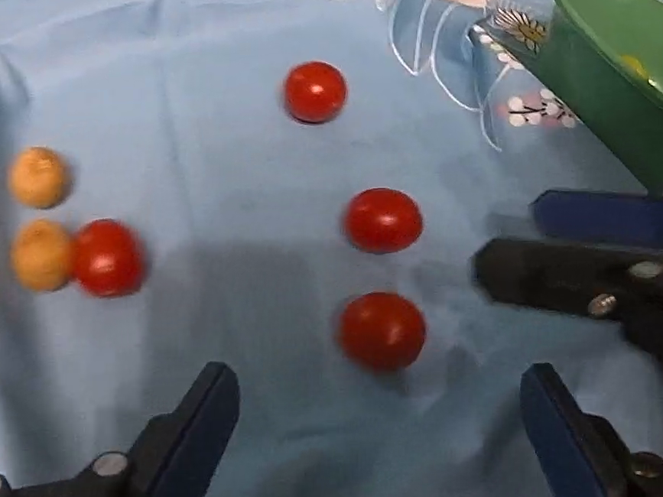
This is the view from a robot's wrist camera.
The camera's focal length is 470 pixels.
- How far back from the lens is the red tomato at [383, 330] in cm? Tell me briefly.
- Looks like 14.9 centimetres.
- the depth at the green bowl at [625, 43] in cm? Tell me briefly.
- 31.2 centimetres from the camera.
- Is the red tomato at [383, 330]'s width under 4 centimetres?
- Yes.
